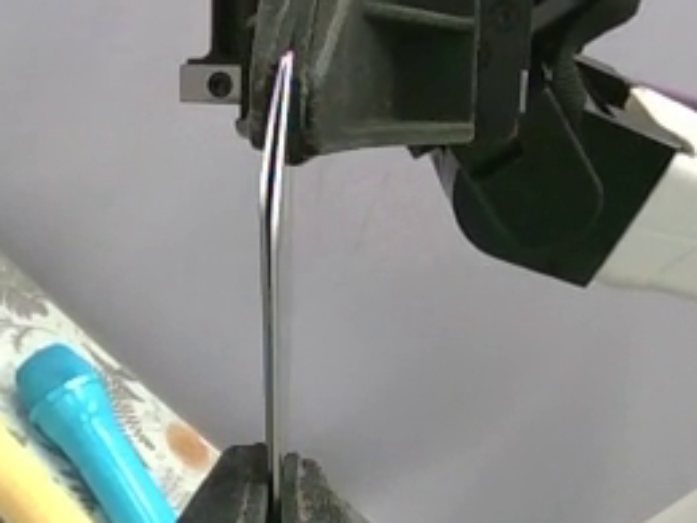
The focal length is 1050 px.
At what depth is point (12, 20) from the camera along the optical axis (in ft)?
2.43

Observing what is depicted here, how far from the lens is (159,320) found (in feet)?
2.63

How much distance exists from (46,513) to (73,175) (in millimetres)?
304

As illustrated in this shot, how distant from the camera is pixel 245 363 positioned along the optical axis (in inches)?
31.92

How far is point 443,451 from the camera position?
2.726ft

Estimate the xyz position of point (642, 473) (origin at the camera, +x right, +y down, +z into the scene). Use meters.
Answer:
(0.226, 0.164, 0.814)

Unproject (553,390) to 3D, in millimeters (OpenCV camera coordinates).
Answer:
(154, 98, 799)

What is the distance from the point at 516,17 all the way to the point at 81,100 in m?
0.57

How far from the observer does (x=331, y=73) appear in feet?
0.57

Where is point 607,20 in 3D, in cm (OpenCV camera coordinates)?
(7.7, -7.1, 32.5)

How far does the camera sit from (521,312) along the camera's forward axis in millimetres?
781

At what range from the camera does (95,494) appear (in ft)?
2.03

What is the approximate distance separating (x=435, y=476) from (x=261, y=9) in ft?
2.31

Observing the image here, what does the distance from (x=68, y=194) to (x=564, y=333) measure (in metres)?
0.38

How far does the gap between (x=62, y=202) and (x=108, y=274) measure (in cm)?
6.4

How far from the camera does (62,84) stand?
75.1cm

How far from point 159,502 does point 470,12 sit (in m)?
0.46

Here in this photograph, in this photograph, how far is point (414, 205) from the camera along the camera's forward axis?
2.493 feet
